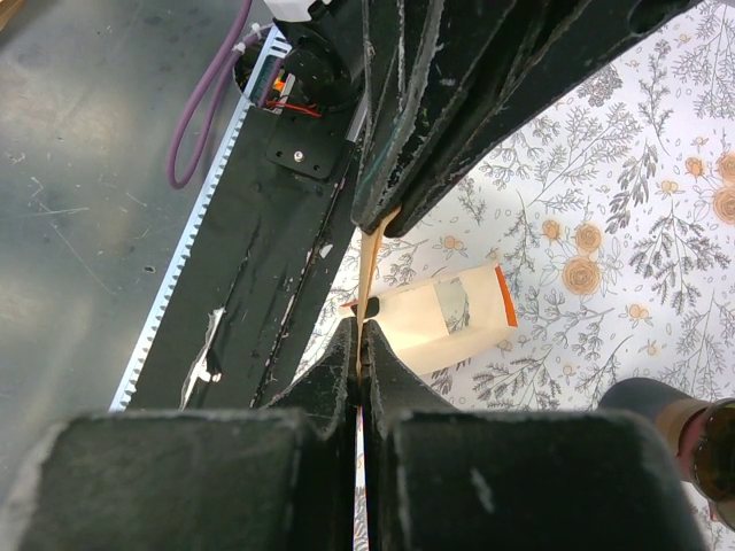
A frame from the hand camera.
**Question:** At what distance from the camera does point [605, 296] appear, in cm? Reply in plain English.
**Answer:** The distance between the lens and point [605, 296] is 46 centimetres.

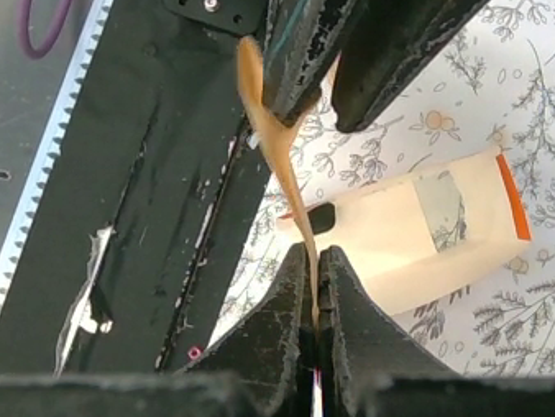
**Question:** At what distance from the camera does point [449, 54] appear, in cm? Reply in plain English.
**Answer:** The distance between the lens and point [449, 54] is 45 centimetres.

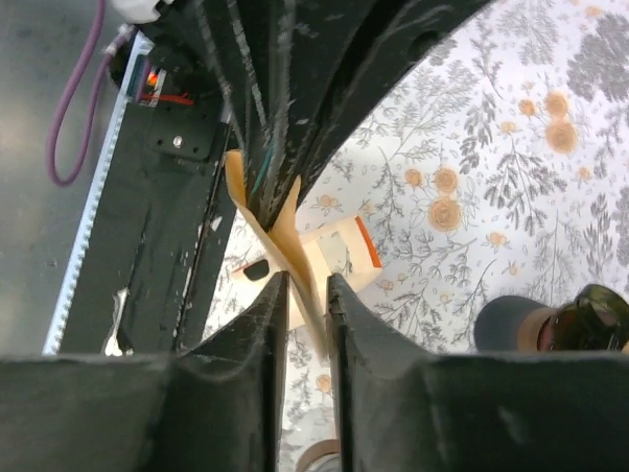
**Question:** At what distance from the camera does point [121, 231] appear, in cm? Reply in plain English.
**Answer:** The distance between the lens and point [121, 231] is 44 centimetres.

